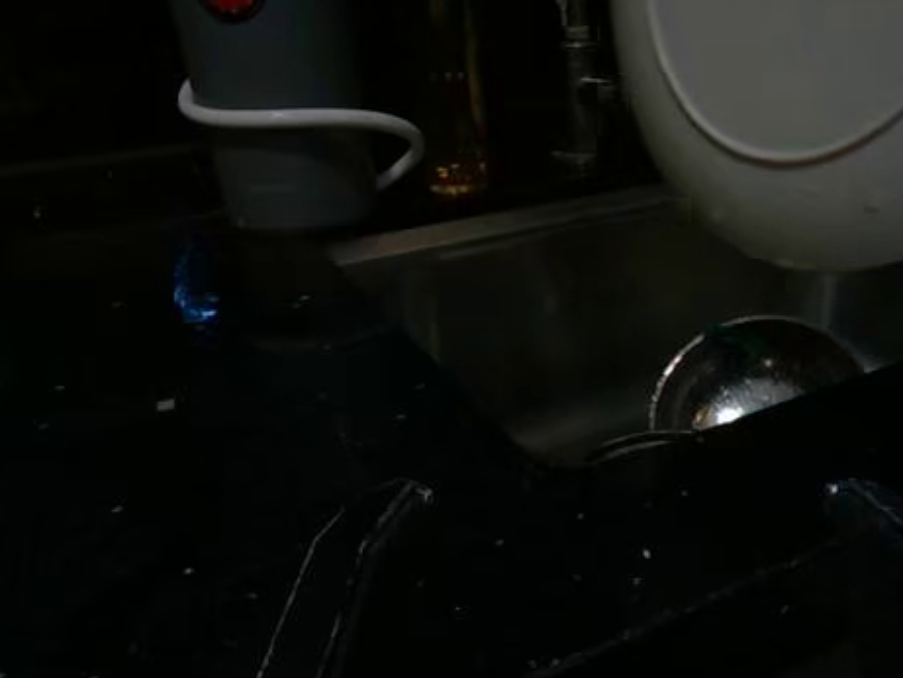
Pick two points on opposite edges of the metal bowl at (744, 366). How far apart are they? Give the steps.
Actual size ≈ 14.7 cm
Edge pixels: (650, 400), (831, 335)
Size in the image = sqrt((831 - 650)^2 + (400 - 335)^2) = 192 px
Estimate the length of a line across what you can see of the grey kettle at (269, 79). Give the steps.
Actual size ≈ 12.1 cm
Edge pixels: (183, 113), (355, 47)
Size in the image = sqrt((355 - 183)^2 + (113 - 47)^2) = 184 px
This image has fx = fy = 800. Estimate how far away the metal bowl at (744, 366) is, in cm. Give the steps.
Distance from the camera = focal length * actual size / size in the image = 800 * 14.7 / 192 = 61.2 cm
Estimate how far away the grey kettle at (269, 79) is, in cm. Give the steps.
Distance from the camera = focal length * actual size / size in the image = 800 * 12.1 / 184 = 52.6 cm
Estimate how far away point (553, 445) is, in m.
0.670
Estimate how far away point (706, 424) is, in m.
0.618
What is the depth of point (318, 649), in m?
0.072
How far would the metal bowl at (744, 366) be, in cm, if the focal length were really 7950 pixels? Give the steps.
Distance from the camera = focal length * actual size / size in the image = 7950 * 14.7 / 192 = 608.7 cm
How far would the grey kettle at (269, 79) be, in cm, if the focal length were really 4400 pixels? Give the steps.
Distance from the camera = focal length * actual size / size in the image = 4400 * 12.1 / 184 = 289.3 cm
